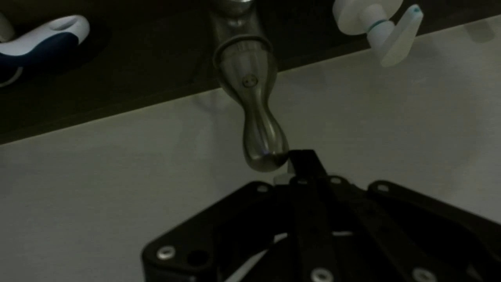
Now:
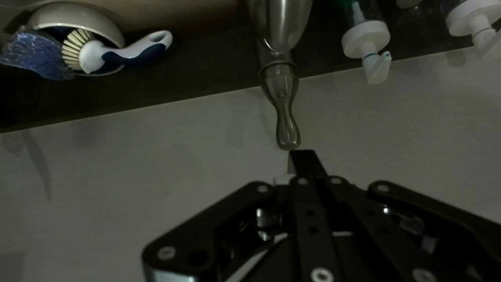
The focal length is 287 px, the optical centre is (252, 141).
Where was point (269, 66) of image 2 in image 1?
[228, 45]
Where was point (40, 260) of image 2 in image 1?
out of view
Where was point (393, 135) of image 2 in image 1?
[413, 140]
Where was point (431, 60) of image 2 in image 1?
[448, 37]
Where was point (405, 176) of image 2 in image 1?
[437, 195]
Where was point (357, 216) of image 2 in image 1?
on the gripper
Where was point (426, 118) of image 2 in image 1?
[453, 112]
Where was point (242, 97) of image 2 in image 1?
[200, 105]
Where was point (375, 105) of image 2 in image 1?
[383, 101]
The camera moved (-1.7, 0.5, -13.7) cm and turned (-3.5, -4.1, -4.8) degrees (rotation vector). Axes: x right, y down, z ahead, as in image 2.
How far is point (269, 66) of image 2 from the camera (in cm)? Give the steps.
Match in image 1: (228, 45)
Lens distortion: small
Corrected for the turn = (228, 45) rotated by (3.5, 4.1, 4.8) degrees = (257, 24)
Shift in y = 24 − 66 = -42 px
Pixels from centre = 24 − 141 = -117 px
Depth = (focal length × move down − pixels from centre × move ahead) ÷ shift = (287 × 0.5 − (-117) × (-13.7)) ÷ (-42) = (143.5 − 1602.9) ÷ (-42) = -1459.4 ÷ (-42) = 34.7 cm
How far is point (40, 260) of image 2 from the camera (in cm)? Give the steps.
Match in image 1: out of view, so can't triangulate
Depth ≈ 48.1 cm
